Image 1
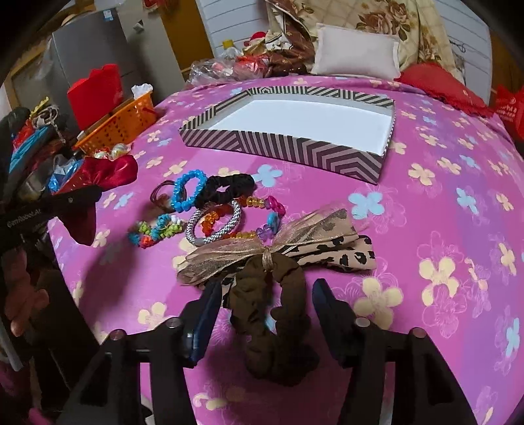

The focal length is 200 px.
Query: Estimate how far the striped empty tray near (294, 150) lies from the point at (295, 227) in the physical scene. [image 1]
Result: 0.111 metres
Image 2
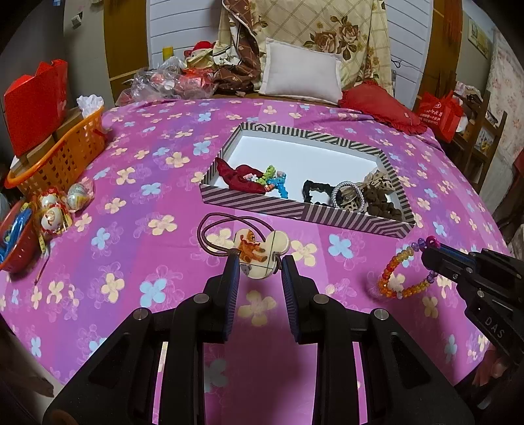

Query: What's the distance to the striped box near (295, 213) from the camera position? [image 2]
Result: 0.270 metres
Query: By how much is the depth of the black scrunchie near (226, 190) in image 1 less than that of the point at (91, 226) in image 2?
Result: 0.065 metres
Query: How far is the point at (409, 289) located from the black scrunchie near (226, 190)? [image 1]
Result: 0.179 metres
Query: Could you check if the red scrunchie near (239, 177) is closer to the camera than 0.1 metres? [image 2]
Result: No
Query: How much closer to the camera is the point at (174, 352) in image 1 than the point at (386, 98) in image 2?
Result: 0.619 metres
